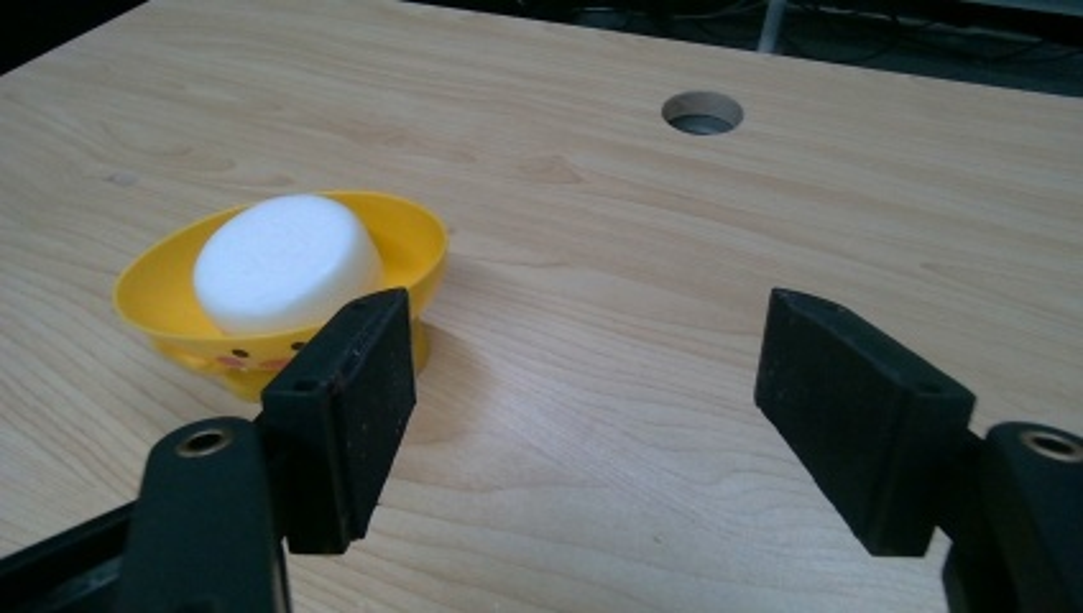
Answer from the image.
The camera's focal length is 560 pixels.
Ignore everything else; how wide is the white soap bar, in centimetres?
My estimate is 6.1 cm.
So how far away from us is the white soap bar in this picture, in centimetres?
Its depth is about 19.7 cm.
What distance is the yellow bowl from the camera at, in centimetres?
Looks like 21.5 cm.
